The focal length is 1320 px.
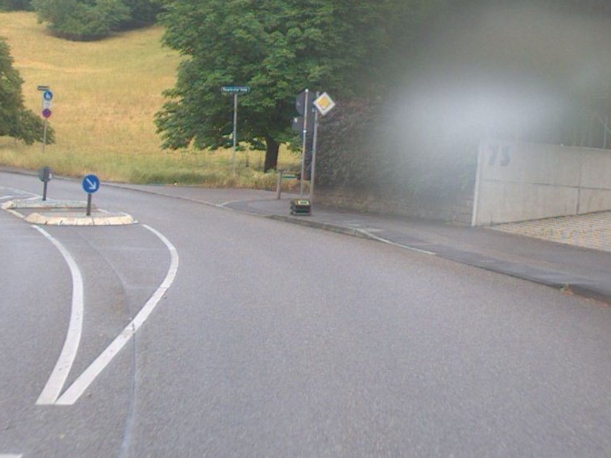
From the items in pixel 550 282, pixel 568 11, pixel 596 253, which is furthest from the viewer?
pixel 568 11

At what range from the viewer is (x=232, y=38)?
57.1 metres

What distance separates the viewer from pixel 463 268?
66.3 ft

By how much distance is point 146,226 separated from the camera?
3046 cm

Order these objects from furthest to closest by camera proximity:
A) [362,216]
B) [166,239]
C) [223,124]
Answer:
[223,124] > [362,216] > [166,239]

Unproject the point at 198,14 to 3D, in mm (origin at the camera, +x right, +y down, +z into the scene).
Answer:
(-4459, -8555, 55107)

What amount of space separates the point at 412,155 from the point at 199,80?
25343 mm

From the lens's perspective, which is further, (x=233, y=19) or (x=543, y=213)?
(x=233, y=19)

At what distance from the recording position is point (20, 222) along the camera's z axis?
31060 millimetres

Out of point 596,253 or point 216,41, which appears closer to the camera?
point 596,253

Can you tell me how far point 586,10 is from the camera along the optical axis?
118ft

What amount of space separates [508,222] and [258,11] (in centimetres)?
3282

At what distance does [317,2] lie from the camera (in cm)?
5492

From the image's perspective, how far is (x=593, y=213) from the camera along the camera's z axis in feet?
96.8

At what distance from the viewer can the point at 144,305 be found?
14.7 m

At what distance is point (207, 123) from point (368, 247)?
33507 millimetres

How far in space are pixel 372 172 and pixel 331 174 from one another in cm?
366

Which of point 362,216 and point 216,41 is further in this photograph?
point 216,41

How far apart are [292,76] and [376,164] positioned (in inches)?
824

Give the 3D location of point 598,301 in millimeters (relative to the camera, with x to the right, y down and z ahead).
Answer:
(3512, 826, 15732)

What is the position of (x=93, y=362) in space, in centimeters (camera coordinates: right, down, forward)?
(-168, 101, 1067)

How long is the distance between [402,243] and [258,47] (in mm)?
30689

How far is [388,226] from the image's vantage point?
2899 centimetres
